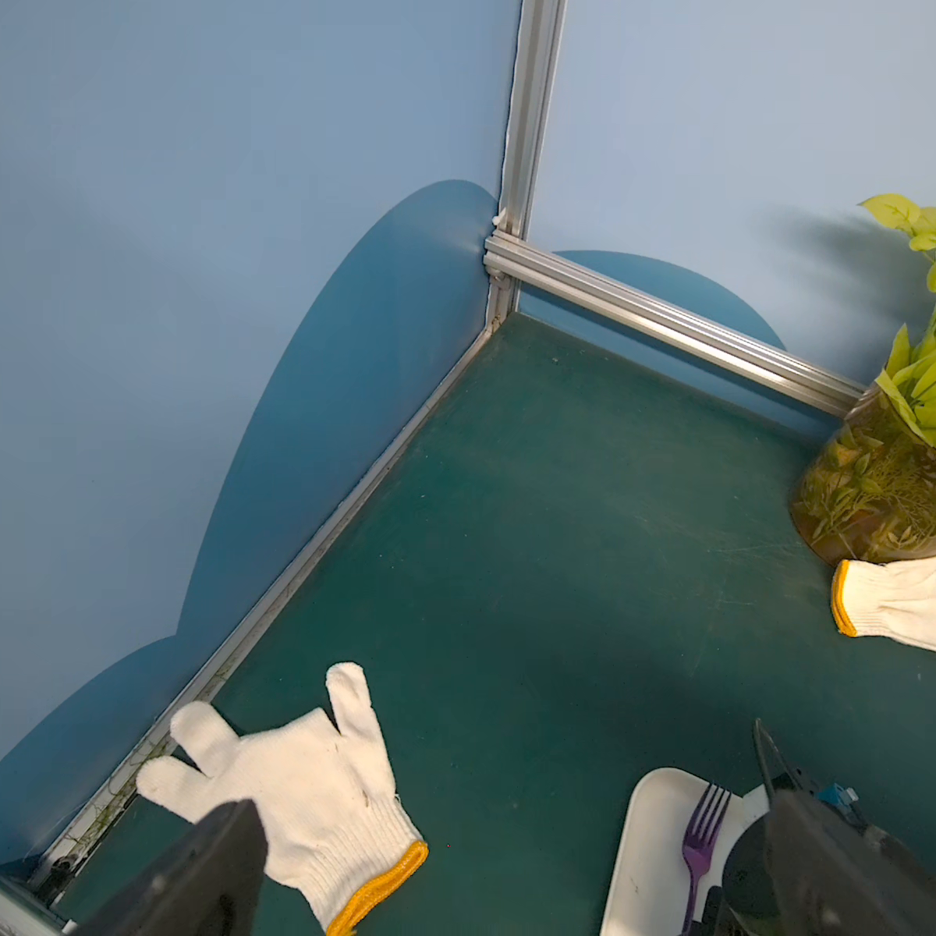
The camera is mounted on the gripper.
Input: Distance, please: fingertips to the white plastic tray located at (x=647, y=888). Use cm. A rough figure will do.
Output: 35
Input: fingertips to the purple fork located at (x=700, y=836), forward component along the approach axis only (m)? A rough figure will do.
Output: 0.18
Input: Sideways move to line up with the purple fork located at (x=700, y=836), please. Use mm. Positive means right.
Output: 134
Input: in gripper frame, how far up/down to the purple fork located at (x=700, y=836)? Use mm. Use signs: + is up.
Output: -285
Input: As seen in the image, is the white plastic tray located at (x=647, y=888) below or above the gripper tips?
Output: below
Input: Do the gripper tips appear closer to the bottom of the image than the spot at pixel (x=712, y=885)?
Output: no
